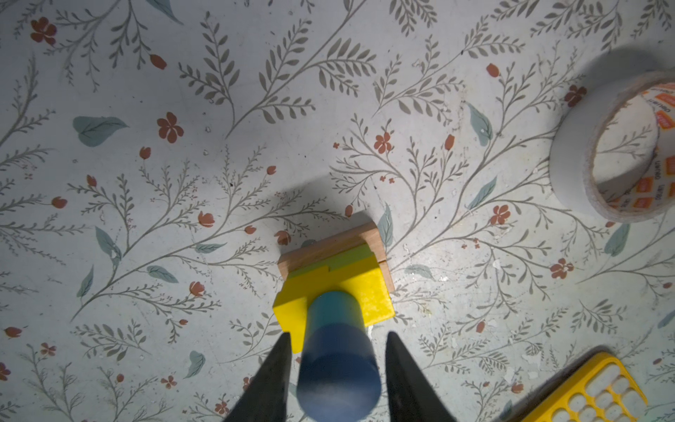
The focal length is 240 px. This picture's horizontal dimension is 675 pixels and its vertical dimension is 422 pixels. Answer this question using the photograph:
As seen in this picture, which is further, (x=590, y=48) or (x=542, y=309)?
(x=542, y=309)

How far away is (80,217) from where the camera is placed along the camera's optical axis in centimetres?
16.6

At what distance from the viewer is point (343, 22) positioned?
0.487ft

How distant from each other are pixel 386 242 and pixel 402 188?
0.040 metres

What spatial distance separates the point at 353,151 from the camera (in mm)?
167

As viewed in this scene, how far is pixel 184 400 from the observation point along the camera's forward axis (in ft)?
0.677

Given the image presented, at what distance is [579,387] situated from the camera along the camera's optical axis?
0.214m

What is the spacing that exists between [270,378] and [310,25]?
0.568 ft

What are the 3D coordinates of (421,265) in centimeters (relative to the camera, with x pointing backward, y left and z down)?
(-19.0, -6.7, 4.0)

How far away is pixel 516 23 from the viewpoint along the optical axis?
15.4 cm

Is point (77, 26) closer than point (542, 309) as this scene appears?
Yes

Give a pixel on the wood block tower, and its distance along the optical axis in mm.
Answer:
[368, 292], 125 mm

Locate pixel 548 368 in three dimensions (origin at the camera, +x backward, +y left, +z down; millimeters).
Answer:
(-222, -198, 138)

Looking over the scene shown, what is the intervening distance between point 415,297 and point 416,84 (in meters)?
0.152

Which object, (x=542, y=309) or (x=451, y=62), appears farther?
(x=542, y=309)

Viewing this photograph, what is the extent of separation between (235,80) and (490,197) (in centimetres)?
19.6

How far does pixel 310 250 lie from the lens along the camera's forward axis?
0.558ft

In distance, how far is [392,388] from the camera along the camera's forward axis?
0.269 ft
